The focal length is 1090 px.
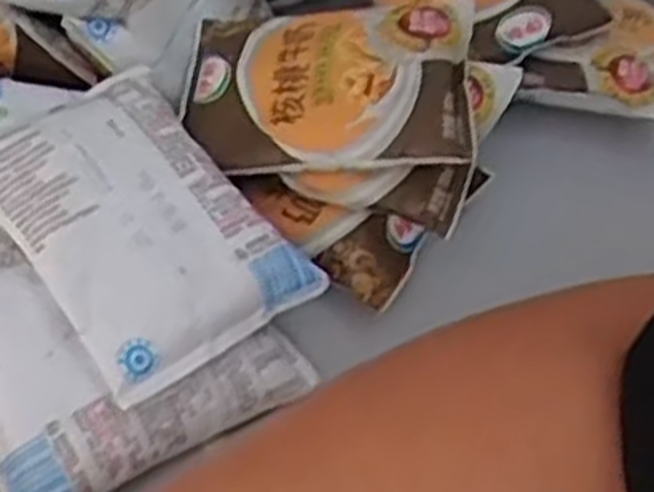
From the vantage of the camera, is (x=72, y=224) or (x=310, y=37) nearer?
(x=72, y=224)

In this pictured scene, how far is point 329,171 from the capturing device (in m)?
0.449

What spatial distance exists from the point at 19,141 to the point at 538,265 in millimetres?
294

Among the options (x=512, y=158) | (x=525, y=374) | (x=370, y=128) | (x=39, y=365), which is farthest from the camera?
(x=512, y=158)

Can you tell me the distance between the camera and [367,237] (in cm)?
45.7

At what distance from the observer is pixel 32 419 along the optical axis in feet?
1.237

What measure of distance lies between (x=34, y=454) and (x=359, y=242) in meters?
0.159

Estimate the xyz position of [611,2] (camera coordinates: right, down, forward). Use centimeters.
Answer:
(14.6, -12.5, 56.2)

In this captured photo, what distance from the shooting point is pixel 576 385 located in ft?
1.064

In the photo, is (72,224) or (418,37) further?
(418,37)

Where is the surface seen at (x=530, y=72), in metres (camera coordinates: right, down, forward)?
(0.097, -0.083, 0.522)

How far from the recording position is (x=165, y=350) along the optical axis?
39.1 centimetres

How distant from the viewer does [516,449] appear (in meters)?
0.314

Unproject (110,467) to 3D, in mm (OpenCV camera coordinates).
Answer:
(-76, 78, 381)

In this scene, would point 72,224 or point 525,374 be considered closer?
point 525,374

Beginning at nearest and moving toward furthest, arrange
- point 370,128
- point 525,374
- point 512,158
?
point 525,374 < point 370,128 < point 512,158

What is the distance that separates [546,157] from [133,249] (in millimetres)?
234

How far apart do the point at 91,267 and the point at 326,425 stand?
0.389 feet

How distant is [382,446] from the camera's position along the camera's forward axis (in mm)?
311

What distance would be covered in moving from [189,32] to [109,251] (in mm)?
155

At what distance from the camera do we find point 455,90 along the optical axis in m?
0.450

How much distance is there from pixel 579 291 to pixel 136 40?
0.758ft

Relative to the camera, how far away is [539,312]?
1.142 ft
